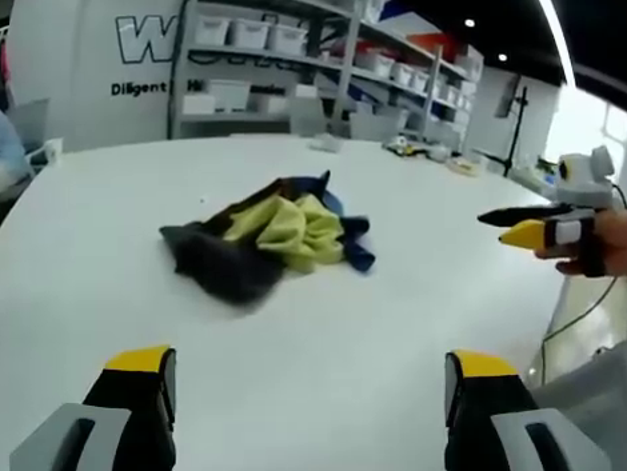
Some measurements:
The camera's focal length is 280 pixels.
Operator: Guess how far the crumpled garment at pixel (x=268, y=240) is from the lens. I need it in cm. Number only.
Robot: 39.2
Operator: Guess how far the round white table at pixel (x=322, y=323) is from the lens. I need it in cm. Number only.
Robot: 31.9
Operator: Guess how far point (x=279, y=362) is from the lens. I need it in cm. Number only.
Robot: 26.2
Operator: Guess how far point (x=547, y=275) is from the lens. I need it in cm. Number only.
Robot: 50.3
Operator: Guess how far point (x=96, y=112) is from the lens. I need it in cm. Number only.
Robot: 176.6
